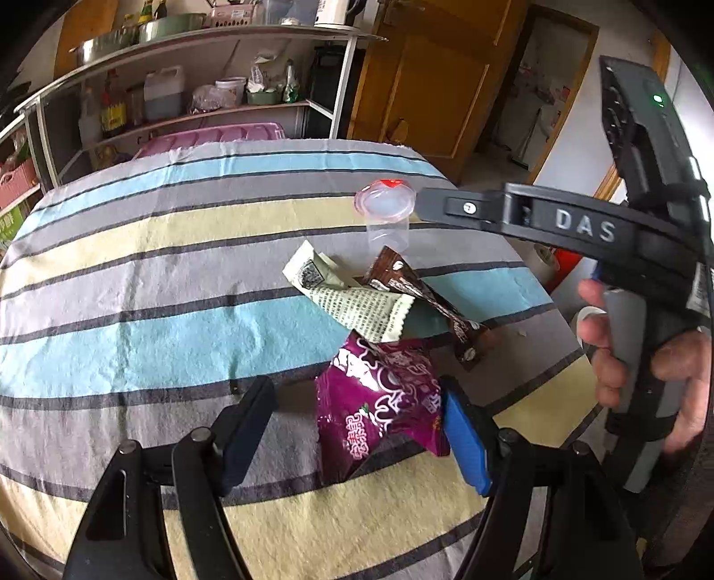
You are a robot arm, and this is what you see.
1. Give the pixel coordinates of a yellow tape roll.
Not visible
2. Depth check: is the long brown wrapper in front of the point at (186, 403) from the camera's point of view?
Nope
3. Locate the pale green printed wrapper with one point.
(352, 304)
